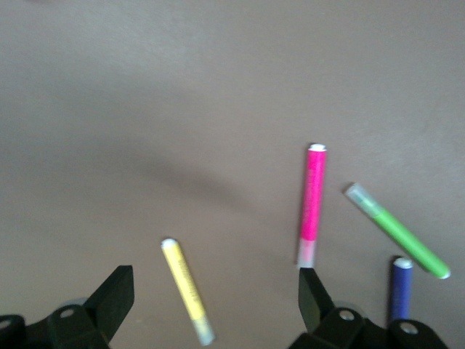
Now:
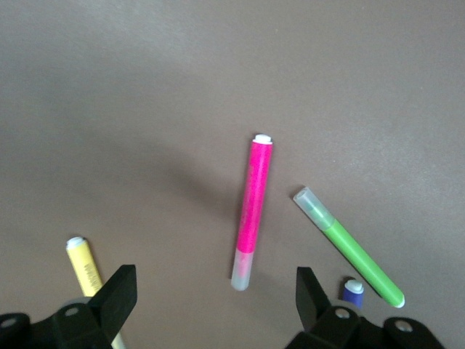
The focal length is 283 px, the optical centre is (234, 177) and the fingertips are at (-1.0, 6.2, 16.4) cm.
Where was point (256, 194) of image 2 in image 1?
[315, 192]
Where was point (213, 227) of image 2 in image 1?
[279, 222]
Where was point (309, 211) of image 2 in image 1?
[360, 203]
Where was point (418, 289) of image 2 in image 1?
[462, 262]
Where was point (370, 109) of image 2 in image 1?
[404, 115]
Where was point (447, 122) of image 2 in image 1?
out of view
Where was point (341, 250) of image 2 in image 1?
[390, 233]
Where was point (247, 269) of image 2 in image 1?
[311, 254]
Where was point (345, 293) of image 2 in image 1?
[395, 269]
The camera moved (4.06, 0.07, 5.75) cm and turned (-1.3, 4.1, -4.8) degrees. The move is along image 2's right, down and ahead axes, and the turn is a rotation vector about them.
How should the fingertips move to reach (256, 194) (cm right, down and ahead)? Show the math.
Match in image 1: (315, 192)
Lens distortion: small
Without the rotation = (315, 192) rotated by (1.3, -4.1, 4.8) degrees = (292, 191)
Shift in x = 292 - 256 = 36 px
Pixels from centre = 292 - 234 = 58 px
Depth = (focal length * move right - pixels from centre * move ahead) / shift = (283 * 4.06 - 58 * 5.75) / 36 = (1148.98 - 333.5) / 36 = 815.48 / 36 = 22.7 cm
Right of the camera = (x - centre x) * depth / focal length = (256 - 234) * 22.7 / 283 = 1.8 cm
Down from the camera = (y - centre y) * depth / focal length = (194 - 177) * 22.7 / 283 = 1.4 cm
Offset = (right, down, depth) - fingertips = (1.8, 1.4, 22.7) - (-1.0, 6.2, 16.4) = (2.8, -4.8, 6.3) cm
Between the fingers? no
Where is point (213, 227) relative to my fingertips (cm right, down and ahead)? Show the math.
Match in image 1: (279, 222)
Lens distortion: small
Without the rotation = (279, 222) rotated by (1.3, -4.1, 4.8) degrees = (255, 218)
Shift in x = 255 - 213 = 42 px
Pixels from centre = 255 - 234 = 21 px
Depth = (focal length * move right - pixels from centre * move ahead) / shift = (283 * 4.06 - 21 * 5.75) / 42 = (1148.98 - 120.75) / 42 = 1028.23 / 42 = 24.5 cm
Right of the camera = (x - centre x) * depth / focal length = (213 - 234) * 24.5 / 283 = -1.8 cm
Down from the camera = (y - centre y) * depth / focal length = (227 - 177) * 24.5 / 283 = 4.3 cm
Offset = (right, down, depth) - fingertips = (-1.8, 4.3, 24.5) - (-1.0, 6.2, 16.4) = (-0.8, -1.9, 8.1) cm
Between the fingers? no
